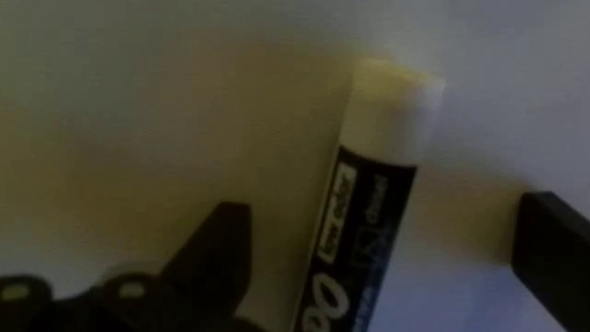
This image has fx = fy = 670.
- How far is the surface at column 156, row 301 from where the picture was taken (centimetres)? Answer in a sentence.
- Measured from the camera, the surface at column 156, row 301 is 11.5 centimetres away.
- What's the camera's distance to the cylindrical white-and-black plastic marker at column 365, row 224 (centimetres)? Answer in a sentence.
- Measured from the camera, the cylindrical white-and-black plastic marker at column 365, row 224 is 14.5 centimetres away.
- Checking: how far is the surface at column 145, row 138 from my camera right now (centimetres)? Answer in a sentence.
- The camera is separated from the surface at column 145, row 138 by 14.8 centimetres.
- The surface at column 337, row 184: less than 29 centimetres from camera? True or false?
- True
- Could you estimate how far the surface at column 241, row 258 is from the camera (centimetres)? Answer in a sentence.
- In camera coordinates, the surface at column 241, row 258 has a depth of 15.0 centimetres.
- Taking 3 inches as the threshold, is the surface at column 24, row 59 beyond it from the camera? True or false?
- True
